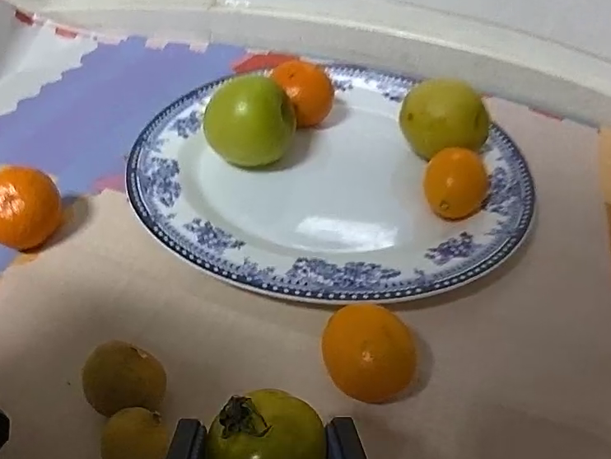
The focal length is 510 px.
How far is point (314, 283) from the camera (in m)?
0.194
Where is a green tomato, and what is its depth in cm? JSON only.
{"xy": [268, 441], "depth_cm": 10.0}
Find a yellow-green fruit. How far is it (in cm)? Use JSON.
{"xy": [442, 114], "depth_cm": 23.5}
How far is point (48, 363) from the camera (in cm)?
18.6
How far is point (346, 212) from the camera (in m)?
0.237
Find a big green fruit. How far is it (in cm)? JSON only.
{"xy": [249, 121], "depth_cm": 23.7}
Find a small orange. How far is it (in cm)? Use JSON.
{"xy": [369, 352], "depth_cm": 15.8}
